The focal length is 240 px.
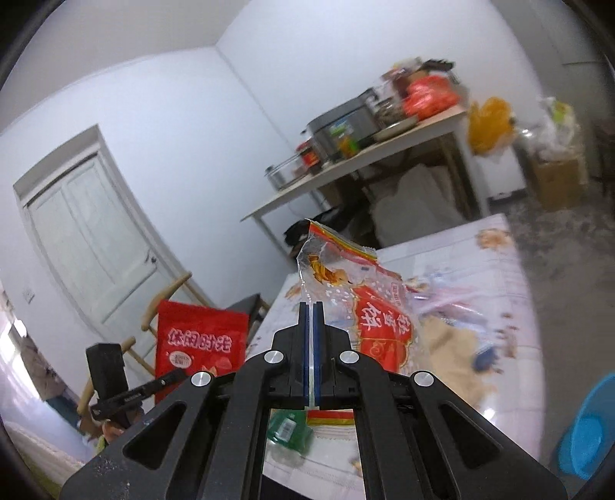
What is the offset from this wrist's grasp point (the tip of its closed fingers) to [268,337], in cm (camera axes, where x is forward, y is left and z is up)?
(49.2, 12.6, -19.6)

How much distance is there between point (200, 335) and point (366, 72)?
1912mm

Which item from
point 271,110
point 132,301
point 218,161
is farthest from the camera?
point 271,110

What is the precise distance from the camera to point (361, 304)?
147 millimetres

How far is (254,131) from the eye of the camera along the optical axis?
1.830 m

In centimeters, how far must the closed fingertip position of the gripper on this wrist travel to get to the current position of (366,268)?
6.4

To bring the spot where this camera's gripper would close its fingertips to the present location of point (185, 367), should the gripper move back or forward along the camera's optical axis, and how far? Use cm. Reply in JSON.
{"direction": "forward", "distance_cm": 12.2}

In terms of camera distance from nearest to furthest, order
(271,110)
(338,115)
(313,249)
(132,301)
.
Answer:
(313,249) < (338,115) < (132,301) < (271,110)

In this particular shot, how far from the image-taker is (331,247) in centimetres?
17.0

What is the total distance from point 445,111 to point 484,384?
0.837 metres

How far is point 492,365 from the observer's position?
231 mm

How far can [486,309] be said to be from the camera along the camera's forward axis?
0.310m

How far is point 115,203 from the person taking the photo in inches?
44.77

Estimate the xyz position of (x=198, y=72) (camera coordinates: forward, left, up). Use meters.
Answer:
(1.439, 1.000, 1.580)

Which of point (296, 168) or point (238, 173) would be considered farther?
point (238, 173)

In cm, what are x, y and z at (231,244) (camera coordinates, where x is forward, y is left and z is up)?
(157.2, 56.6, 5.7)

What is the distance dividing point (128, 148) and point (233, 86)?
117.9cm

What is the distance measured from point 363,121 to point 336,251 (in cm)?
78.4

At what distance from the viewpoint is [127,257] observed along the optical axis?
1.192 m

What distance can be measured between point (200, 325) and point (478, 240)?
22.33 inches

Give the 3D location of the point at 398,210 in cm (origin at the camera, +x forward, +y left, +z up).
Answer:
(127.3, -48.5, 24.4)

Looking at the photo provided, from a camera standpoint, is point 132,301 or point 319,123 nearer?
point 319,123

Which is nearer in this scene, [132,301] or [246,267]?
[132,301]

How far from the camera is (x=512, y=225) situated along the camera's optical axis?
0.931m

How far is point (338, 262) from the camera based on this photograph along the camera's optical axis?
6.48 inches

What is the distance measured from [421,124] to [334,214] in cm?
72.0

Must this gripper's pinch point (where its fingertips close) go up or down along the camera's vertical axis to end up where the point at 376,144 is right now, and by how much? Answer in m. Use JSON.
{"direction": "up", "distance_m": 0.414}
